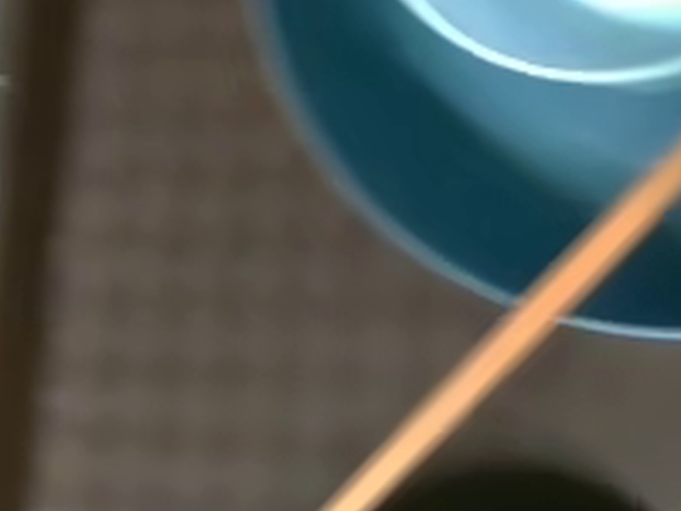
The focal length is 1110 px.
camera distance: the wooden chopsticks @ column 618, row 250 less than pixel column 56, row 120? yes
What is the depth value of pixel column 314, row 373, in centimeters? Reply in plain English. The depth of pixel column 314, row 373 is 29.2 centimeters.
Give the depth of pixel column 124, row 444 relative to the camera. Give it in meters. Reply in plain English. Along the camera's viewing axis, pixel column 124, row 444 is 0.314 meters out.
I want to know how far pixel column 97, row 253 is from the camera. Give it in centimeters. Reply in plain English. Seen from the camera, pixel column 97, row 253 lies at a depth of 32.8 centimeters.
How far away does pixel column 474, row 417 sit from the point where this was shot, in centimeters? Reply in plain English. Measured from the camera, pixel column 474, row 417 is 27.3 centimeters away.
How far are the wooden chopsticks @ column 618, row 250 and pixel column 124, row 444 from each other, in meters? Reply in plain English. A straight line from the wooden chopsticks @ column 618, row 250 to pixel column 124, row 444 would be 0.151 meters long.
